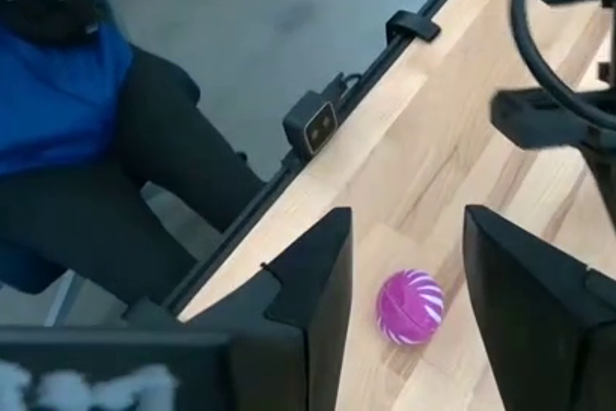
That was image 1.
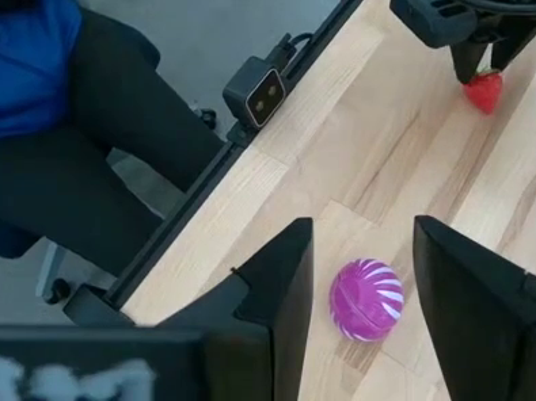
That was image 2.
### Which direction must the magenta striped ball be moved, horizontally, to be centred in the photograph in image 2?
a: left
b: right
a

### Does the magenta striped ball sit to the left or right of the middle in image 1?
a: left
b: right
b

